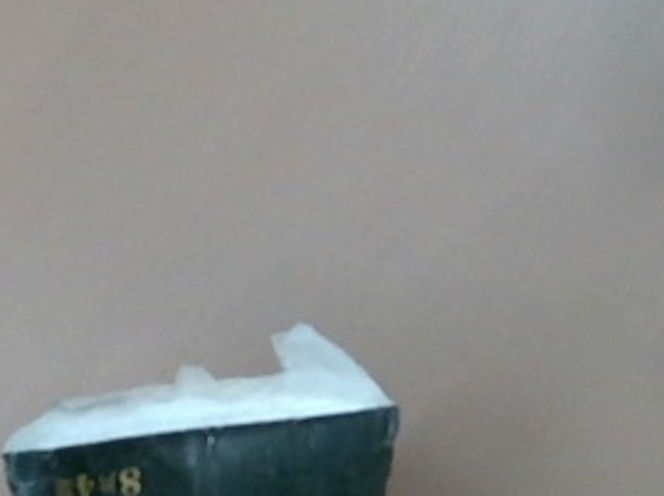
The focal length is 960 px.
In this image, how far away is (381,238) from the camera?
36.5 centimetres

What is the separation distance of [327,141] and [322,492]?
0.259m

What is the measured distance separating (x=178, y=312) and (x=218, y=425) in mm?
274

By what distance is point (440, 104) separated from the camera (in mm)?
356

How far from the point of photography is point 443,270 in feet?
1.194

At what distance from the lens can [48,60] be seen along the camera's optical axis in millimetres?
375

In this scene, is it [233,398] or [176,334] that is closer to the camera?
[233,398]

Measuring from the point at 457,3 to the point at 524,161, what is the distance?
0.062 metres

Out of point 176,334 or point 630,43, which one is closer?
point 630,43

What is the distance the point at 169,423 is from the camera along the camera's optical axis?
112mm

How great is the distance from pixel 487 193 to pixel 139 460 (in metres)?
0.265

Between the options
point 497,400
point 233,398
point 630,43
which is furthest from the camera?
point 497,400

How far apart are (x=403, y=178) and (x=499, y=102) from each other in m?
0.044

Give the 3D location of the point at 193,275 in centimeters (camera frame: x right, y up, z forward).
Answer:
(-5.5, -1.1, 37.8)

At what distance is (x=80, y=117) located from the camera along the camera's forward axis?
0.375 m

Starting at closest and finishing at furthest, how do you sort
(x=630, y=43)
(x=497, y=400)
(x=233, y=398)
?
(x=233, y=398) → (x=630, y=43) → (x=497, y=400)

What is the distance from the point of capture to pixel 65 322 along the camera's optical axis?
1.272 feet

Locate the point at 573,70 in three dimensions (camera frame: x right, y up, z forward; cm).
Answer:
(8.6, 6.3, 34.8)

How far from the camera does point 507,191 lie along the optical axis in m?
0.357

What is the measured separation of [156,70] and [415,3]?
10.1 centimetres

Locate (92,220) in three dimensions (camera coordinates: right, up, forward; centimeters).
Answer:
(-9.6, 1.1, 38.1)

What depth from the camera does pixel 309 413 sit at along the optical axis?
4.47 inches

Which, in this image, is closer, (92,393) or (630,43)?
(630,43)
